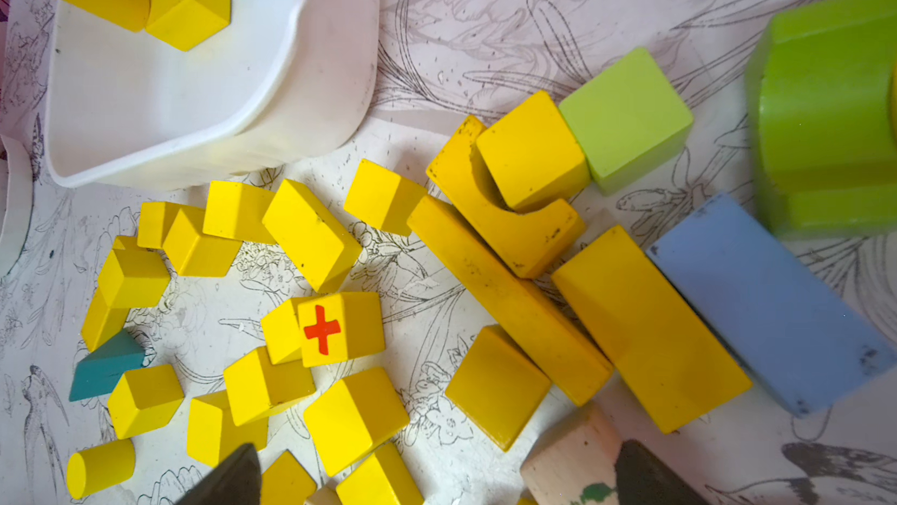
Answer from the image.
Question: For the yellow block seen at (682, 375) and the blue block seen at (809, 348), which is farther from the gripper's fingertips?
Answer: The blue block

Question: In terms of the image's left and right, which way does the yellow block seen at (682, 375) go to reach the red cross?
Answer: Left

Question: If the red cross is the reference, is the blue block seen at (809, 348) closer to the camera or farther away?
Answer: Closer

